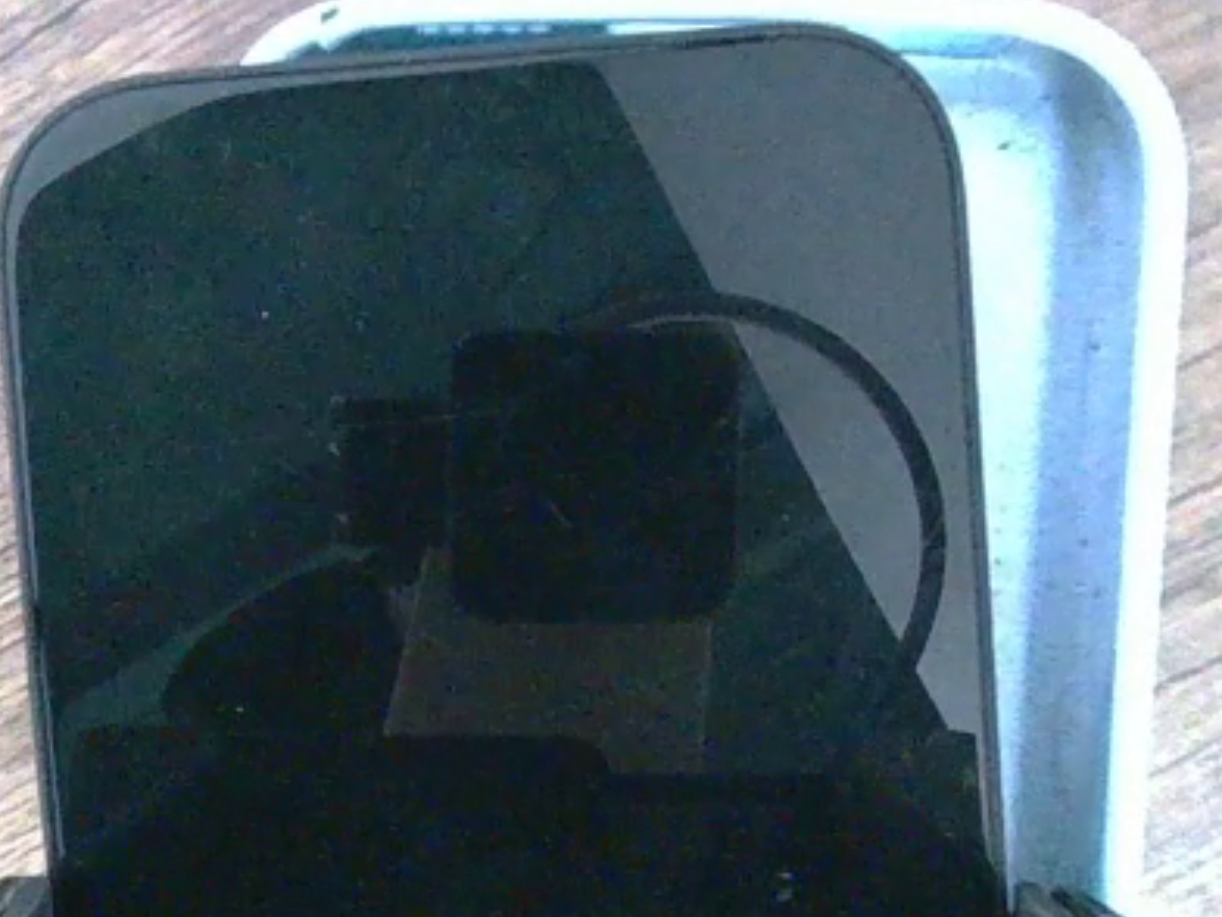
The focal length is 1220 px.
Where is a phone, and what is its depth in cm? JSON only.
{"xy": [503, 525], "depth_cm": 8.5}
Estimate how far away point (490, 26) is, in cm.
10.3
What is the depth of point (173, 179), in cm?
8.6
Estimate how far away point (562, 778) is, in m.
0.086
